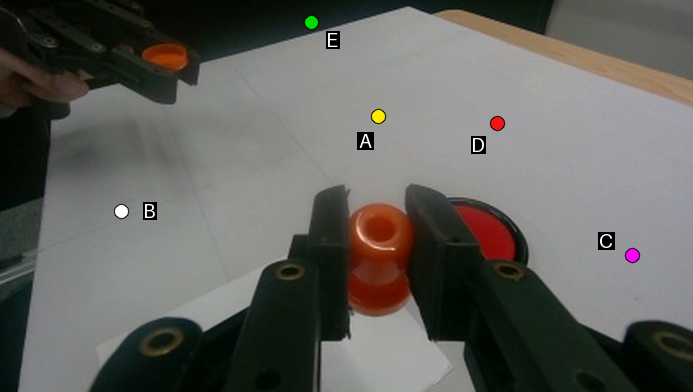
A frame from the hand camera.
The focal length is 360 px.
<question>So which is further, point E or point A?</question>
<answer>Point E</answer>
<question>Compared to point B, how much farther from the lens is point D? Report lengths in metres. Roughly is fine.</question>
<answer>0.04 m</answer>
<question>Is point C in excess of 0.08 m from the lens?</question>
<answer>Yes</answer>
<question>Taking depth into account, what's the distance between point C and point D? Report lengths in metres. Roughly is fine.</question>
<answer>0.15 m</answer>
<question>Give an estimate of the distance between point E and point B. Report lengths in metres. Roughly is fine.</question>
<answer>0.41 m</answer>
